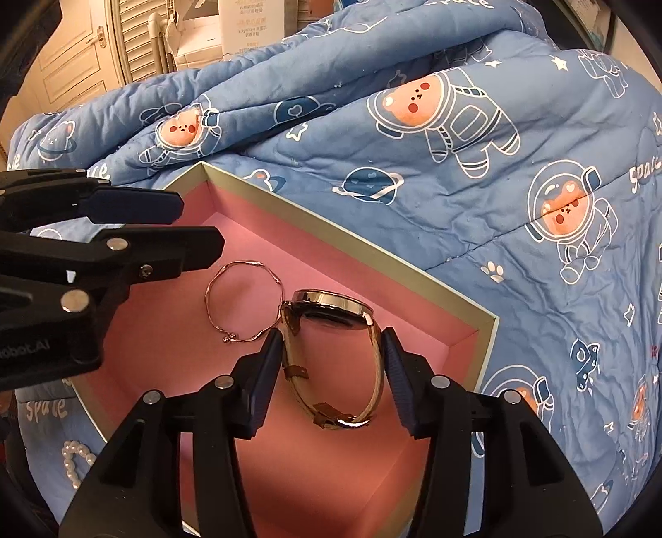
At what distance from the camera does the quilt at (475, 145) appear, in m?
Roughly 0.147 m.
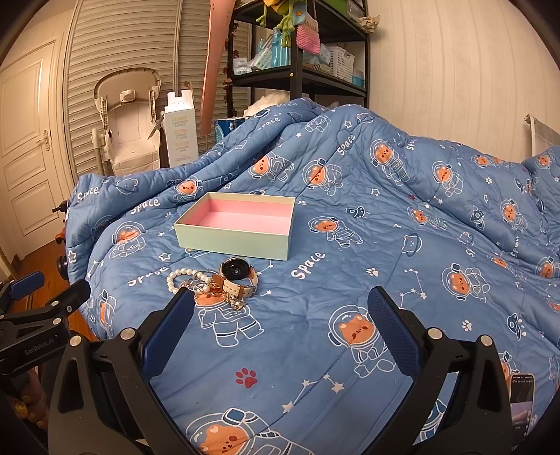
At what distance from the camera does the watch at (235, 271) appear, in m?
Roughly 0.299 m.
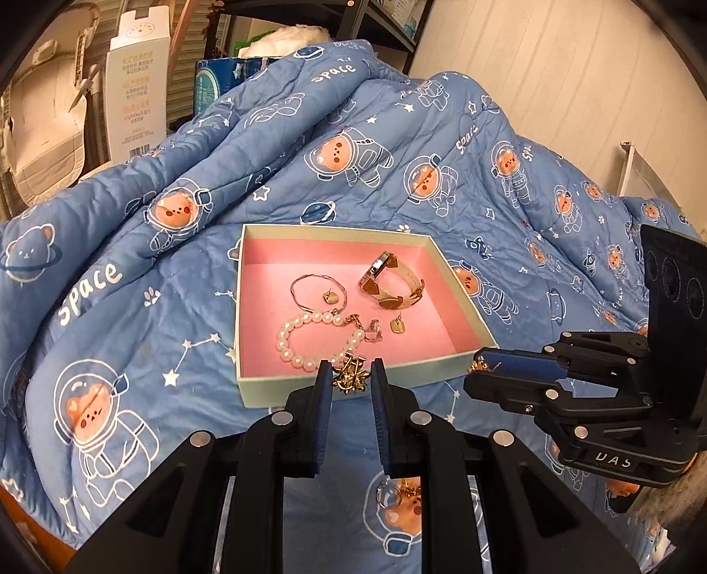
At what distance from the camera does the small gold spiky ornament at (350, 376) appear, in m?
Roughly 0.126 m.
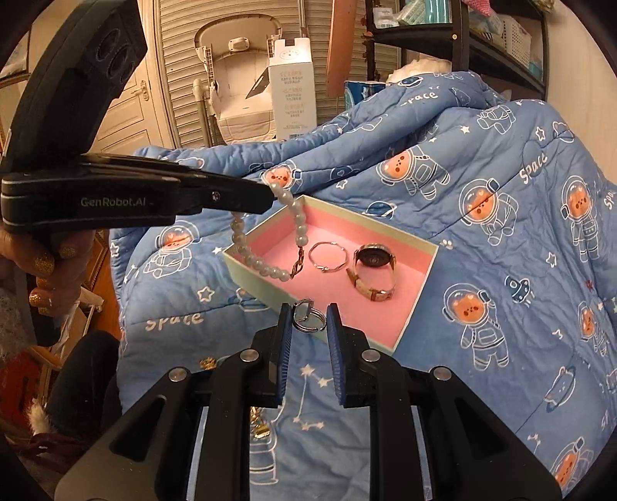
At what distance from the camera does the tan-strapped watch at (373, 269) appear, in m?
Roughly 0.286 m.
